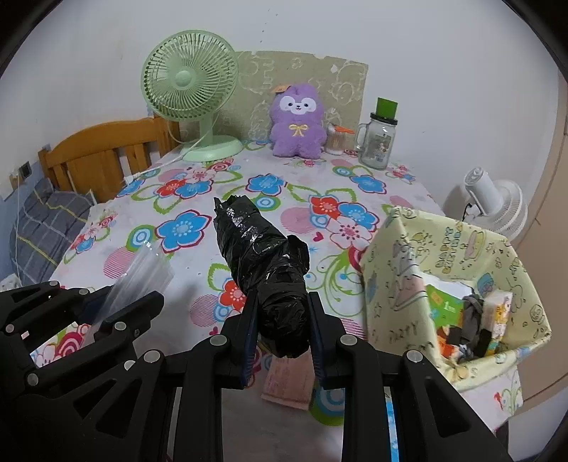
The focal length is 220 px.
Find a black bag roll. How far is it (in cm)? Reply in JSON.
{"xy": [267, 262], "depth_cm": 12.4}
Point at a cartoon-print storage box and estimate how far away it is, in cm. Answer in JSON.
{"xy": [399, 263], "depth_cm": 14.7}
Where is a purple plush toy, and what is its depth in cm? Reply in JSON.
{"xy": [296, 111], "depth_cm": 46.5}
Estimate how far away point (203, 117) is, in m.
0.411
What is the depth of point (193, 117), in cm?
40.0
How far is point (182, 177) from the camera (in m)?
0.419
